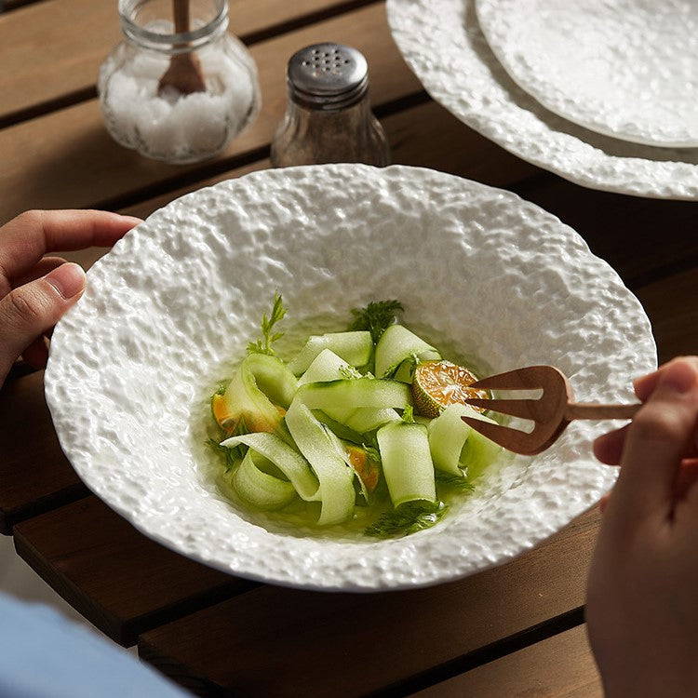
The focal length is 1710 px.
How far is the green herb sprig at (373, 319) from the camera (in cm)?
83.6
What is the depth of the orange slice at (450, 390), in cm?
79.4
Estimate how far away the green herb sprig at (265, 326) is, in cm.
82.5
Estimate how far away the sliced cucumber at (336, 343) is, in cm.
81.3
